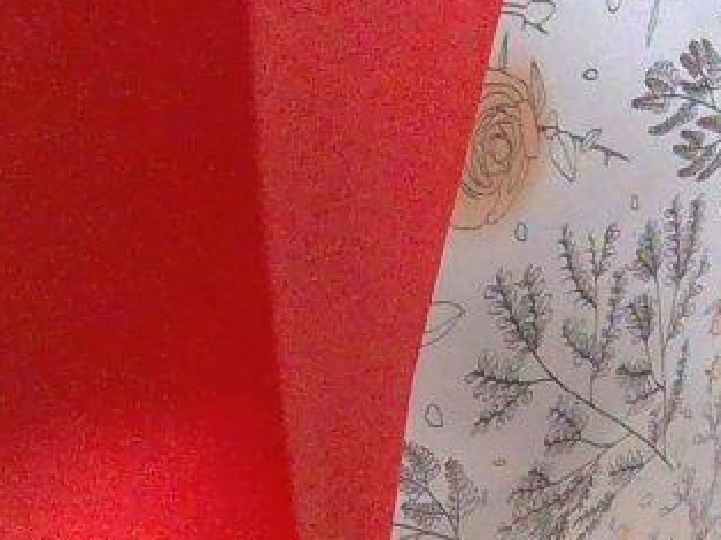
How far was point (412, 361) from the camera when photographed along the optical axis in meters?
0.153

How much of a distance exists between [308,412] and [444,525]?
0.206 feet

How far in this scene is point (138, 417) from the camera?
0.112 m

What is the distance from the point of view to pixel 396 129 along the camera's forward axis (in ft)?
0.435

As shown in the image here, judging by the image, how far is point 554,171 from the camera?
0.167 m

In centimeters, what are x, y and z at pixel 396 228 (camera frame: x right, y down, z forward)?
(0.5, -0.6, 13.9)

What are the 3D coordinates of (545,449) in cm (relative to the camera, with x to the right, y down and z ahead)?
(4.1, 4.0, 19.8)

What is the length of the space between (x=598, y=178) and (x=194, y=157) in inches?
3.80

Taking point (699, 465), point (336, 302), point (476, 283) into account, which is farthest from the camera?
point (699, 465)

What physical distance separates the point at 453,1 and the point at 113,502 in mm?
85

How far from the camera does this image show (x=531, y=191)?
0.164 m

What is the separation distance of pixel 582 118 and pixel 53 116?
10.3 cm

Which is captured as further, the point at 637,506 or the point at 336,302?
the point at 637,506

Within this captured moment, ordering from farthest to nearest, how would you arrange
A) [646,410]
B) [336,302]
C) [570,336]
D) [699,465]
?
[699,465] → [646,410] → [570,336] → [336,302]

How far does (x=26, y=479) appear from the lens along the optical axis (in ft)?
0.344

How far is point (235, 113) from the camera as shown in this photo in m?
0.108

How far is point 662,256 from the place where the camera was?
0.677 ft

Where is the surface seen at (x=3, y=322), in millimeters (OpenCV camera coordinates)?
(-40, 6, 98)

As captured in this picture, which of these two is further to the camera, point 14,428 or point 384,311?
point 384,311

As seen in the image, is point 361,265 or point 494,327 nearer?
point 361,265

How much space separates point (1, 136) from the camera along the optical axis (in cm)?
9.2
